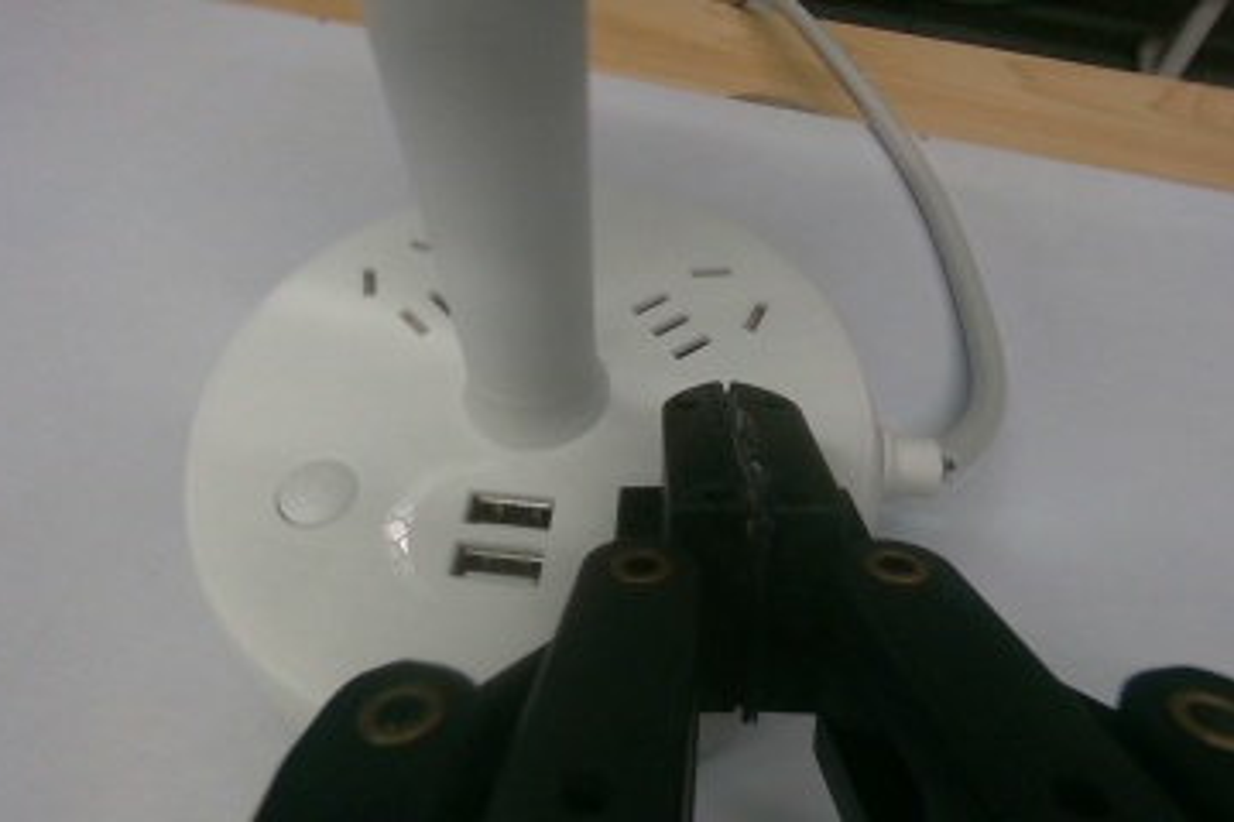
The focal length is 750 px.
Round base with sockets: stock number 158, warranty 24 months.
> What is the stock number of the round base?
158
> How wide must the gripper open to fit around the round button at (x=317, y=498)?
~1.3cm.
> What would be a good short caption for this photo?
Black gripper above a white round base with sockets
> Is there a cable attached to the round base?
Yes, on its right side
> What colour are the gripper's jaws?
Black
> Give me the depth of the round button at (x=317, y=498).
~11.6cm.
